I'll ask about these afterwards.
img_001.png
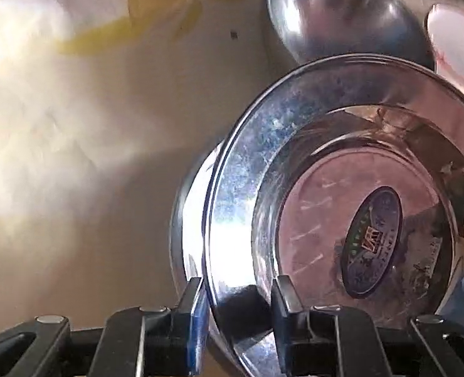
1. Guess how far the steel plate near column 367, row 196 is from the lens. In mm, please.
192 mm
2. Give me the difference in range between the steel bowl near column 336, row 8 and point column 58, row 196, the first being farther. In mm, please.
73 mm
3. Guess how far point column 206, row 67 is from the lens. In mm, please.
290 mm
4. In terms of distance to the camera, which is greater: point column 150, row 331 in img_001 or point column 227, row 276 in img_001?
Point column 227, row 276 in img_001
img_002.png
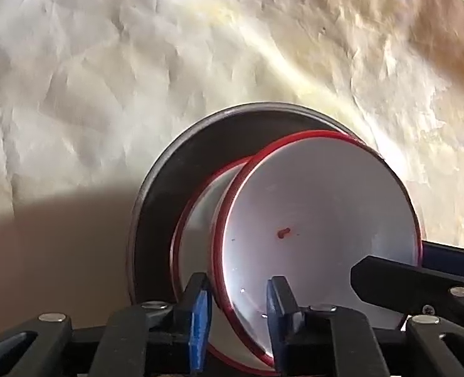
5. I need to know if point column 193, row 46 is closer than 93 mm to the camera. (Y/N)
N
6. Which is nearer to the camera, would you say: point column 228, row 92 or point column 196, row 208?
Point column 196, row 208
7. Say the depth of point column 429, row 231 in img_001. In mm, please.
194 mm
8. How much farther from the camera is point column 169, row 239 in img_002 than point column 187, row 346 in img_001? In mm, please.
61 mm
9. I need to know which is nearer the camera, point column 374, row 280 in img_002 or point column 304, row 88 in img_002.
Point column 374, row 280 in img_002
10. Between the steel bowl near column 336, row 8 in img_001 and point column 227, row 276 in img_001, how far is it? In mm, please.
227 mm
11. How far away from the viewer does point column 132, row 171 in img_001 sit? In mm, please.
249 mm
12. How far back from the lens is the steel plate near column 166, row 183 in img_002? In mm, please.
163 mm
